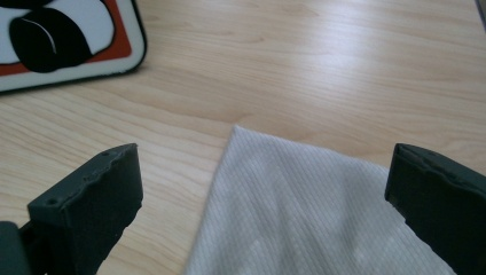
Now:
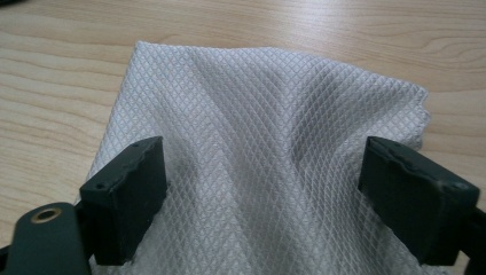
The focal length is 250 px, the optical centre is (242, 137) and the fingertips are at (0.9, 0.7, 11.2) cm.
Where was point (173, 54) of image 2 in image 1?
[262, 140]
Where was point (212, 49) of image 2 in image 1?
[289, 142]
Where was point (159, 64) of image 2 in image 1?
[251, 147]
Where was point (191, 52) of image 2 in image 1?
[275, 141]
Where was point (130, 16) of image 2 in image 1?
[215, 94]
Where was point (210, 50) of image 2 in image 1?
[288, 142]
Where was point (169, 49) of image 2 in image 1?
[258, 136]
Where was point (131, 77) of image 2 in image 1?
[230, 154]
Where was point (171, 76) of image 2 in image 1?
[258, 157]
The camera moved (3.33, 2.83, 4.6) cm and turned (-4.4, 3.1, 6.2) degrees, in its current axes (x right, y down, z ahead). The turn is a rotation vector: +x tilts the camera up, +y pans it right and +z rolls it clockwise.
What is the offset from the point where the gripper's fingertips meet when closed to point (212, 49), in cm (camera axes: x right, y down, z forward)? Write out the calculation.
Same point in image 1: (289, 142)
Lens distortion: small
Without the rotation = (289, 142) rotated by (4.4, -3.1, -6.2) degrees = (274, 119)
Disparity in y = 119 - 49 = 70 px
Pixels from centre = 119 - 137 = -18 px
Depth = (focal length × move down - pixels from centre × move ahead) / disparity = (250 × 2.83 - (-18) × 4.6) / 70 = (707.5 - (-82.8)) / 70 = 790.3 / 70 = 11.3 cm
Right of the camera = (x - centre x) × depth / focal length = (212 - 242) × 11.3 / 250 = -1.4 cm
Down from the camera = (y - centre y) × depth / focal length = (49 - 137) × 11.3 / 250 = -4.0 cm
Offset = (right, down, depth) - fingertips = (-1.4, -4.0, 11.3) - (0.9, 0.7, 11.2) = (-2.3, -4.7, 0.1) cm
Would closing now pinch that exact spot? no
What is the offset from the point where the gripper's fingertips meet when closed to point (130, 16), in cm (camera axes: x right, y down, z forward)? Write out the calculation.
Same point in image 1: (215, 94)
Lens distortion: small
Without the rotation = (215, 94) rotated by (4.4, -3.1, -6.2) degrees = (195, 78)
Disparity in x = 195 - 130 = 65 px
Pixels from centre = 195 - 242 = -47 px
Depth = (focal length × move right - pixels from centre × move ahead) / disparity = (250 × 3.33 - (-47) × 4.6) / 65 = (832.5 - (-216.2)) / 65 = 1048.7 / 65 = 16.1 cm
Right of the camera = (x - centre x) × depth / focal length = (130 - 242) × 16.1 / 250 = -7.2 cm
Down from the camera = (y - centre y) × depth / focal length = (16 - 137) × 16.1 / 250 = -7.8 cm
Offset = (right, down, depth) - fingertips = (-7.2, -7.8, 16.1) - (0.9, 0.7, 11.2) = (-8.1, -8.5, 4.9) cm
Would closing now pinch that exact spot? no
